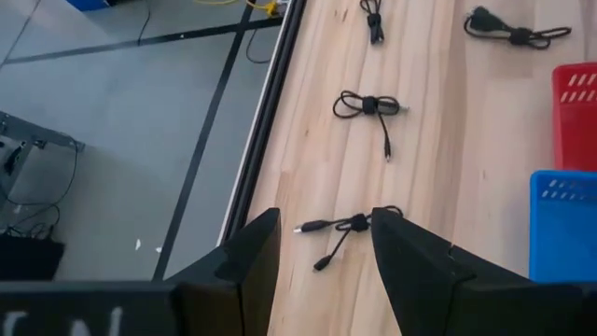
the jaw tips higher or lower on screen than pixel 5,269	higher
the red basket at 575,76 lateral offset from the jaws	0.254 metres to the right
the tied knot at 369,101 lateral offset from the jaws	0.082 metres to the right
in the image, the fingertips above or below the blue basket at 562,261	above
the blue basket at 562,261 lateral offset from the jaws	0.238 metres to the right
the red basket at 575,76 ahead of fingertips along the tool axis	0.207 metres
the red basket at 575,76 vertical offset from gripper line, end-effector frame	0.043 metres up
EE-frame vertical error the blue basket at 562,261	0.123 metres down
